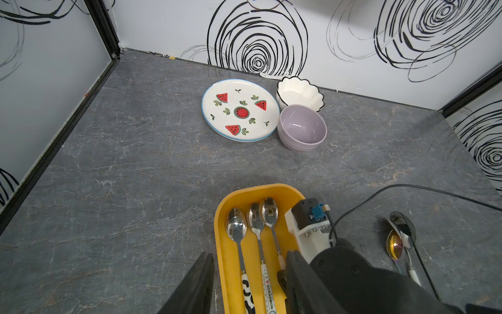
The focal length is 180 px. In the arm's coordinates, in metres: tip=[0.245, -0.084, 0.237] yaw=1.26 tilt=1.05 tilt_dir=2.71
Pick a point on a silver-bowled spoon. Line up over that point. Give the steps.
Silver-bowled spoon: at (267, 205)
Going straight down, the gripper lands at: (223, 270)
Error right in the image ≈ 0.075 m
Error up in the image ≈ 0.096 m
Image right, in the arm's axes = (cos(yaw), sin(yaw)) = (cos(1.26), sin(1.26)) = (0.306, 0.952)
Image up, in the arm's axes = (-sin(yaw), cos(yaw)) = (-0.952, 0.306)
Move = error right × image right + error up × image up = 0.075 × (0.306, 0.952) + 0.096 × (-0.952, 0.306) = (-0.068, 0.101) m
Target = tip + move = (0.245, -0.084) + (-0.068, 0.101) = (0.177, 0.017) m
Distance to move = √((-0.068)² + 0.101²) = 0.122 m
Lined up to begin with (within 0.02 m)? 0.122 ≥ 0.02, so no
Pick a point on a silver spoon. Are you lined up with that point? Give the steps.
Silver spoon: at (236, 220)
Going straight down, the gripper lands at: (223, 270)
Error right in the image ≈ 0.021 m
Error up in the image ≈ 0.073 m
Image right, in the arm's axes = (cos(yaw), sin(yaw)) = (cos(1.26), sin(1.26)) = (0.306, 0.952)
Image up, in the arm's axes = (-sin(yaw), cos(yaw)) = (-0.952, 0.306)
Move = error right × image right + error up × image up = 0.021 × (0.306, 0.952) + 0.073 × (-0.952, 0.306) = (-0.063, 0.042) m
Target = tip + move = (0.245, -0.084) + (-0.063, 0.042) = (0.182, -0.042) m
Distance to move = √((-0.063)² + 0.042²) = 0.076 m
Lined up (within 0.02 m)? 0.076 ≥ 0.02, so no
